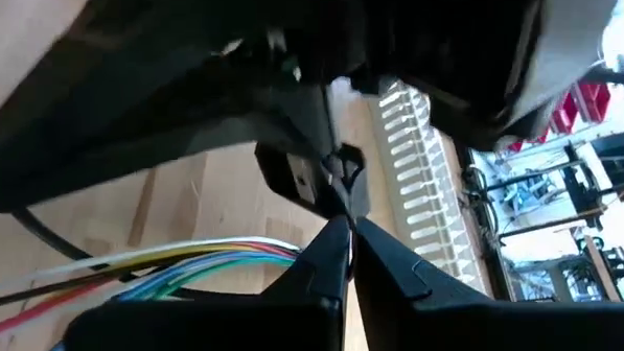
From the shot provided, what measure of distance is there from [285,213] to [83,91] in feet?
0.504

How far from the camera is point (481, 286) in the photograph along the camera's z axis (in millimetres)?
303

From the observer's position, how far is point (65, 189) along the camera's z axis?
0.075 m

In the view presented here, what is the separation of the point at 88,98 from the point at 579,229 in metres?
3.660

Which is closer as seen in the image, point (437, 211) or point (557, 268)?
point (437, 211)

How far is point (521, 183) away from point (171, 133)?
3.938m

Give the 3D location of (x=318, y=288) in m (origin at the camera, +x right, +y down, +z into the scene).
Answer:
(0.001, 0.020, 0.061)

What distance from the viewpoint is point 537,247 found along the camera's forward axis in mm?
3030

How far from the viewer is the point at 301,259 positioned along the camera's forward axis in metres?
0.074

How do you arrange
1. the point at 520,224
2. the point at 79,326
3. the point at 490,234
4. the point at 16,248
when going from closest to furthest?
the point at 79,326, the point at 16,248, the point at 490,234, the point at 520,224

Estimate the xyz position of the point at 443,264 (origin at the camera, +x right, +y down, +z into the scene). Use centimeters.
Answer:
(10.8, 7.3, 27.6)

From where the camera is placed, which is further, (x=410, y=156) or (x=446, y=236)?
(x=410, y=156)

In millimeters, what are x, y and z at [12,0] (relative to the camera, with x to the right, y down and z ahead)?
(-121, -71, 139)

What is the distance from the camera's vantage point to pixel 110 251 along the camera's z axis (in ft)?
0.434

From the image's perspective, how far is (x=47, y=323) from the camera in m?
0.111

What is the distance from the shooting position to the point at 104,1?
0.067m

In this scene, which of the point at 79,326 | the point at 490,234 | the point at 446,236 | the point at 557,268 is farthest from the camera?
the point at 557,268

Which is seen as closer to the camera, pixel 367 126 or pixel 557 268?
pixel 367 126

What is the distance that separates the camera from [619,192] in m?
2.689

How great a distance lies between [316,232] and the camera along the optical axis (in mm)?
228

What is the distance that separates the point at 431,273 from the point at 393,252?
12 mm

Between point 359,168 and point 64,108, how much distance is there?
0.312ft

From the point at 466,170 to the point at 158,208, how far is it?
0.462 m
